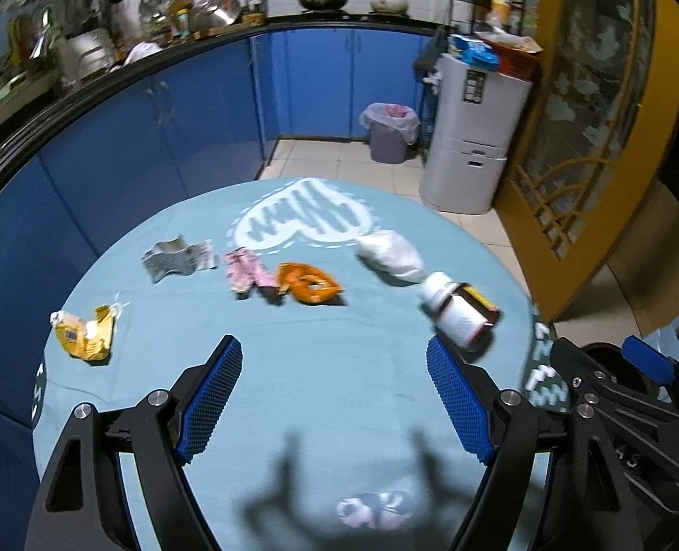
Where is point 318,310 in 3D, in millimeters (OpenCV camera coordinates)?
(-18, 30, 249)

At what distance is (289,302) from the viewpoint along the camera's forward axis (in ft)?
0.830

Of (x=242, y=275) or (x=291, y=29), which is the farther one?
(x=291, y=29)

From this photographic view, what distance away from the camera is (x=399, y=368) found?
217 mm

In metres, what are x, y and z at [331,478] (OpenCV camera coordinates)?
(-0.004, 0.138, 0.163)

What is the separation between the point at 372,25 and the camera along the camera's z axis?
1.074 m

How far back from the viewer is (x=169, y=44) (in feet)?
2.161

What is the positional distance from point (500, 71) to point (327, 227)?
0.985 meters

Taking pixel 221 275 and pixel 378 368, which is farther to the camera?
pixel 221 275

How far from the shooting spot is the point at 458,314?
20.7cm

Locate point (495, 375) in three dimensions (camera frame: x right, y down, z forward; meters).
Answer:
(0.132, 0.085, 0.210)

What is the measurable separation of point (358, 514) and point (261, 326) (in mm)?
169

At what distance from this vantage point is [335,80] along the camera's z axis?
1351 millimetres

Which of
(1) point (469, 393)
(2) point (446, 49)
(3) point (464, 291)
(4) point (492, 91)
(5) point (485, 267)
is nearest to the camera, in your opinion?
(1) point (469, 393)

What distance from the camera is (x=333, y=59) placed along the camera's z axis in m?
1.249

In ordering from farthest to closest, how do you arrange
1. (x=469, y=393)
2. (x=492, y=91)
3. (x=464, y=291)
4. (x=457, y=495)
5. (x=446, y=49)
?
(x=446, y=49), (x=492, y=91), (x=464, y=291), (x=457, y=495), (x=469, y=393)

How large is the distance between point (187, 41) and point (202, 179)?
1.737 feet

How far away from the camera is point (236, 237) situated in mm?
302

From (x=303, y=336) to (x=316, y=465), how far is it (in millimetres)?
105

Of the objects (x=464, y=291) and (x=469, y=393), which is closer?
(x=469, y=393)

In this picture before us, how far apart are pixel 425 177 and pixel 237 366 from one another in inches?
52.16

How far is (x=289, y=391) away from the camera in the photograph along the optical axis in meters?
0.203

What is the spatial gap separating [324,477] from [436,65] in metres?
1.616
